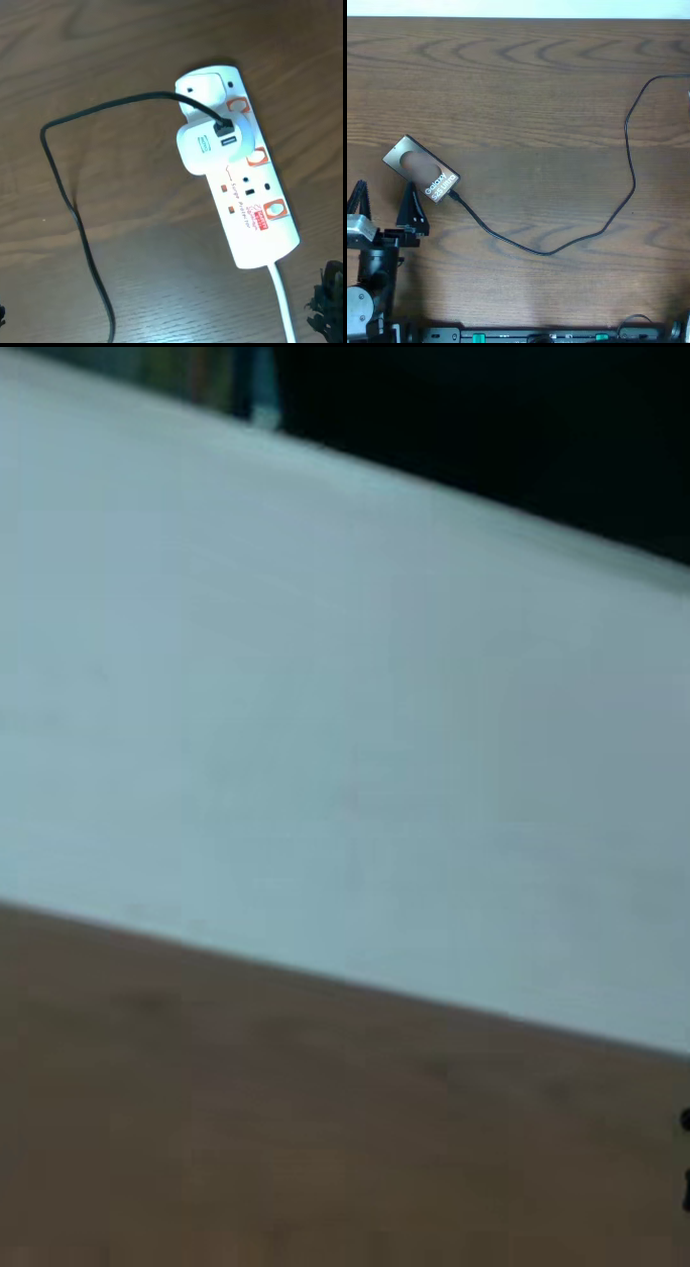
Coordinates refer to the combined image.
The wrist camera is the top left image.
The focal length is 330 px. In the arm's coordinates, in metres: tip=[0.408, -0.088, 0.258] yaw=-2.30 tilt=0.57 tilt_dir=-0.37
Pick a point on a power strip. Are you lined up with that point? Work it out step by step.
Power strip: pixel (253, 202)
Spot straight below the gripper: (199, 237)
Gap right in the picture ≈ 0.053 m
Gap up in the picture ≈ 0.037 m
Picture right, in the arm's axes = (cos(yaw), sin(yaw)) = (cos(-2.30), sin(-2.30)) = (-0.666, -0.746)
Picture up, in the arm's axes = (-sin(yaw), cos(yaw)) = (0.746, -0.666)
Move = gap right × picture right + gap up × picture up = 0.053 × (-0.666, -0.746) + 0.037 × (0.746, -0.666) = (-0.008, -0.064) m
New position = tip + move = (0.408, -0.088) + (-0.008, -0.064) = (0.400, -0.152) m
Length of the move = √((-0.008)² + (-0.064)²) = 0.064 m
Lined up (within 0.02 m)? 0.064 ≥ 0.02, so no
